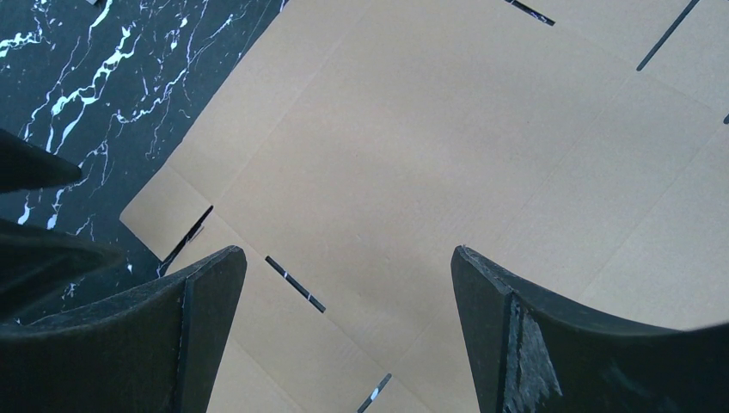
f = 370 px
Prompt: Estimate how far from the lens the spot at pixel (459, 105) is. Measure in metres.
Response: 0.262 metres.

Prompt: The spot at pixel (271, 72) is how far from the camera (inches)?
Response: 11.8 inches.

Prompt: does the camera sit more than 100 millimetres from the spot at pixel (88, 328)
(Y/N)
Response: N.

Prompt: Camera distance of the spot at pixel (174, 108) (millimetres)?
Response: 318 millimetres.

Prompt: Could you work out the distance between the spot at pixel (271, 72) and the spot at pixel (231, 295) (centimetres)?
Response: 21.8 centimetres.

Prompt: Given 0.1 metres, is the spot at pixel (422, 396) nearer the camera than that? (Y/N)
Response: N.

